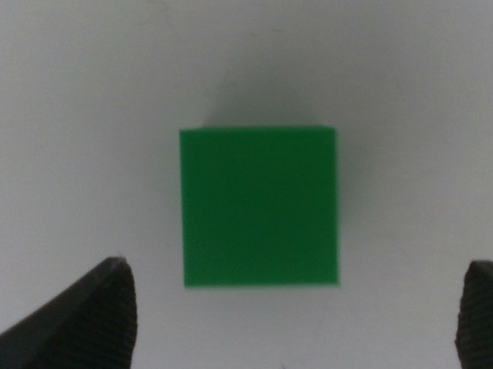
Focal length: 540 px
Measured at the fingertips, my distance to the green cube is 6 centimeters.
